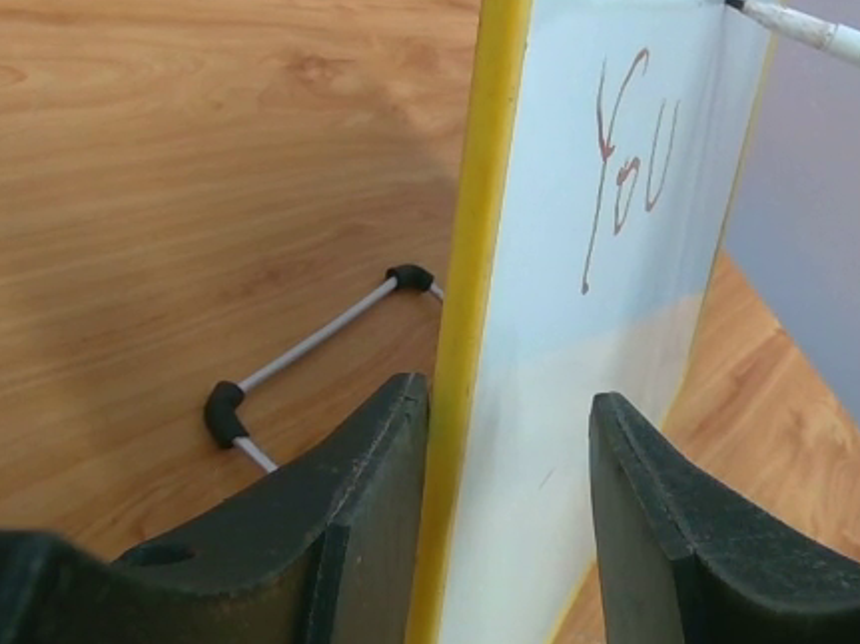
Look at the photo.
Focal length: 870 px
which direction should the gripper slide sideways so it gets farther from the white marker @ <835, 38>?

Left

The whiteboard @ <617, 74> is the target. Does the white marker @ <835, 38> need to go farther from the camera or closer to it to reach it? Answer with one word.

Closer

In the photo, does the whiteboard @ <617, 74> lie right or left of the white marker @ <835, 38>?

Left

